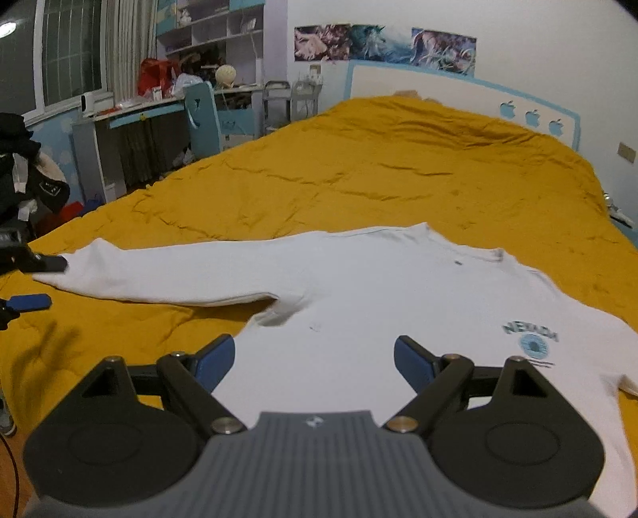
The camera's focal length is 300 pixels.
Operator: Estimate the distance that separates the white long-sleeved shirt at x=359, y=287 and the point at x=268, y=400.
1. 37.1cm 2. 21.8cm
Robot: 2. 21.8cm
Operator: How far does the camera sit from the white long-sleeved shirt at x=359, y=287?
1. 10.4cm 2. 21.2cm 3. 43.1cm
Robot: 3. 43.1cm
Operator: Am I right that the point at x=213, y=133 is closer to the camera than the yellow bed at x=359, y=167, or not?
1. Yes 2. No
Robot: 2. No
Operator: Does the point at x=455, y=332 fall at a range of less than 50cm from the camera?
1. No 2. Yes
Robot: 2. Yes
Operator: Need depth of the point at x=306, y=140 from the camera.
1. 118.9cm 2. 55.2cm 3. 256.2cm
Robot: 1. 118.9cm
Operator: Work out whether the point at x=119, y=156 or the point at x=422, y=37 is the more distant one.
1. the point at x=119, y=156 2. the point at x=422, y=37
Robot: 1. the point at x=119, y=156
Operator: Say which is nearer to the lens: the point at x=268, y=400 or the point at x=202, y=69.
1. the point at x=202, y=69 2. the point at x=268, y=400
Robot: 2. the point at x=268, y=400
